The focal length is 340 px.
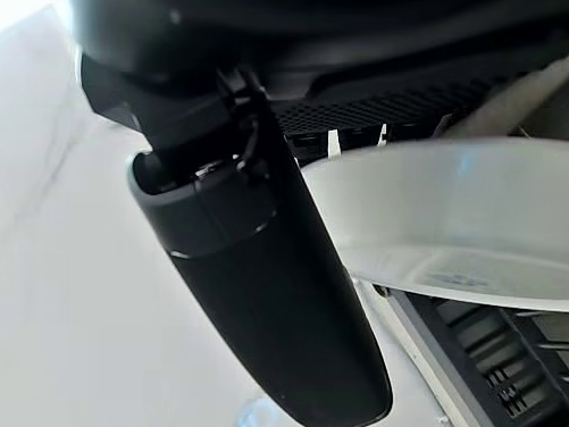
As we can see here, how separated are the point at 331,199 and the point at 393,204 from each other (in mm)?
24

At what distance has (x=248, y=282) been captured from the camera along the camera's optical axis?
0.212 feet

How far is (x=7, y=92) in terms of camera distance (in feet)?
2.10

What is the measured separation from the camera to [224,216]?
0.194 ft

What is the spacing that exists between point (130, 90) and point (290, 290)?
0.144 ft

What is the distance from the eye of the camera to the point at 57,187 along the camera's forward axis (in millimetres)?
572

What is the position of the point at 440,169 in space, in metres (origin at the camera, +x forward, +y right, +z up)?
(0.110, 0.050, 0.014)

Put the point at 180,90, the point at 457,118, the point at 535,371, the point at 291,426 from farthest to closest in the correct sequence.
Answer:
the point at 291,426, the point at 535,371, the point at 457,118, the point at 180,90

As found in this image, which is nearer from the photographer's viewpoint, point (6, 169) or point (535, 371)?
point (535, 371)

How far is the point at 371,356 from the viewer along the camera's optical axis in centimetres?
8.3

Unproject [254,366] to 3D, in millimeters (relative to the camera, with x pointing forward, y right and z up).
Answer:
(74, -7, -35)

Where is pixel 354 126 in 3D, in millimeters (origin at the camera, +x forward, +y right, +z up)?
(103, 21, 25)

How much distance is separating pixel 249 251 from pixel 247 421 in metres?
0.47

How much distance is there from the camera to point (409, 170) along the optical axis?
115 millimetres

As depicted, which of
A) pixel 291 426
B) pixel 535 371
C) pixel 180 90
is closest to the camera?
pixel 180 90

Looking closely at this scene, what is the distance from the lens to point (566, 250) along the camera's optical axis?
0.10 m

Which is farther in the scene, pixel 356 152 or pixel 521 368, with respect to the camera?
pixel 521 368

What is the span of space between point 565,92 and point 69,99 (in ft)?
2.31

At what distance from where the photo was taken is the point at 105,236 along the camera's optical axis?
53.9 centimetres

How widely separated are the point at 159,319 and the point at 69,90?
44.1cm

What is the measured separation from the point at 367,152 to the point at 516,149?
0.04m

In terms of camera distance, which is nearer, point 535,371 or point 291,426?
point 535,371

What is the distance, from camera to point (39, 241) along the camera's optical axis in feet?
1.79
